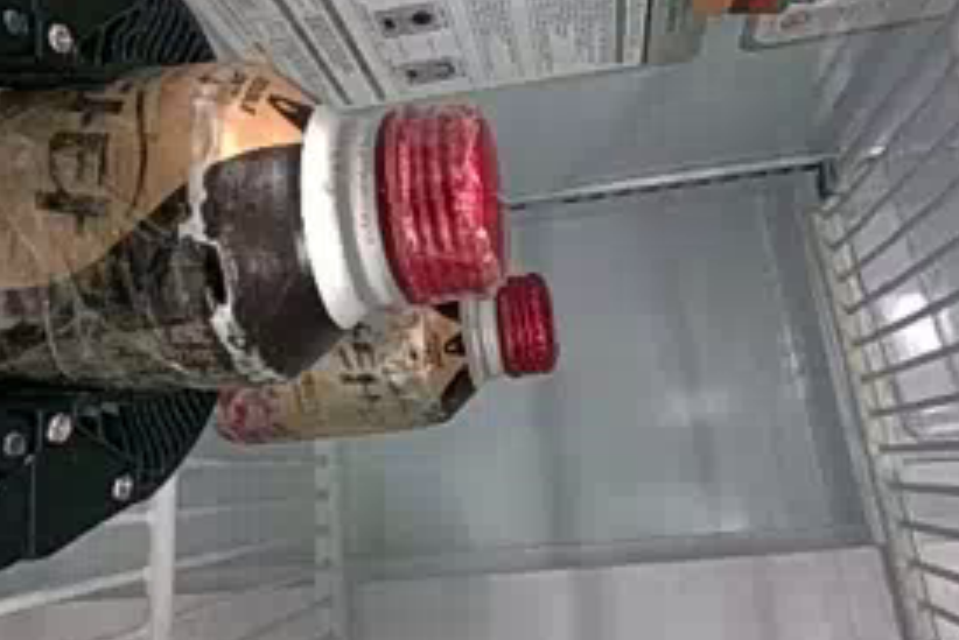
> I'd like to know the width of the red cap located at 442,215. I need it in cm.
1.9 cm, roughly.
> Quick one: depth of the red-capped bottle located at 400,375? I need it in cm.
It's about 26.1 cm away.
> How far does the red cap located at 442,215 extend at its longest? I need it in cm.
It measures roughly 3.1 cm.
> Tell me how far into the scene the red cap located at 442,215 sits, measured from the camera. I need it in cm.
It's roughly 12.0 cm from the lens.
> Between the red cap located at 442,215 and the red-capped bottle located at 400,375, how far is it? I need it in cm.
Close to 15.2 cm.
